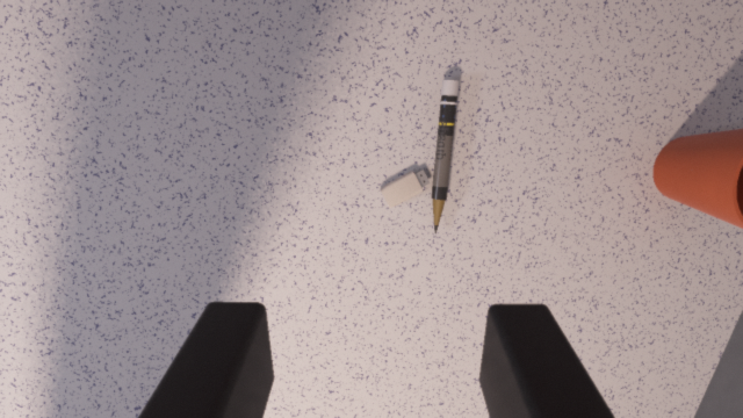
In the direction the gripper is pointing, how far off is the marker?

0.291 m.

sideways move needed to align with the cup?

0.265 m to the right.

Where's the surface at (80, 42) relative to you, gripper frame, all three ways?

0.240 m to the left / 0.052 m up / 0.292 m forward.

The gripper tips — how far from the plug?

0.294 m.

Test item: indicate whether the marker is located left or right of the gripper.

Right.

